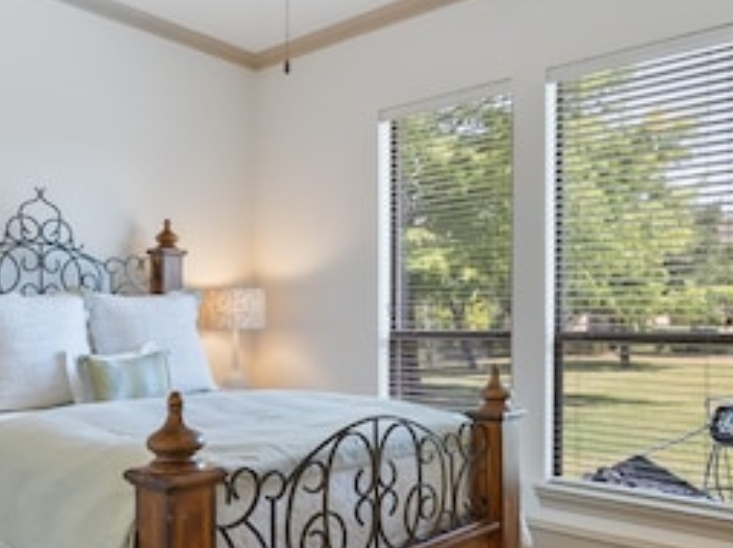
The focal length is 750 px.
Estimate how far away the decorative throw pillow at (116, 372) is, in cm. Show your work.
Endpoints: (76, 379), (169, 371)
True size ≈ 37.8 cm
Size in the image = √((169 - 76)² + (379 - 371)²) = 93 px
Distance = focal length × true size / size in the image = 750 × 37.8 / 93 = 304.8 cm
